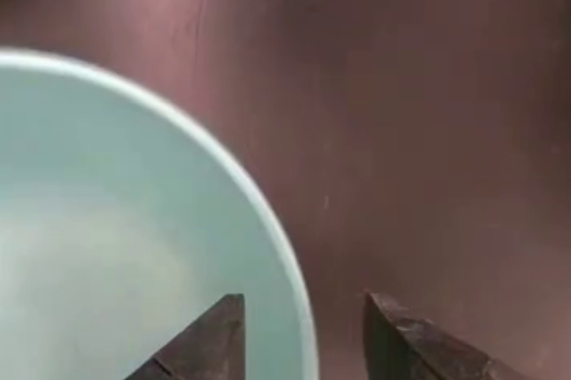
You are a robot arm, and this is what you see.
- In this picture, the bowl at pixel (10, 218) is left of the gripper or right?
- Confirmed: left.
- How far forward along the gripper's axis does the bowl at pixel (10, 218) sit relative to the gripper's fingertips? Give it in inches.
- Approx. 2.3 in.
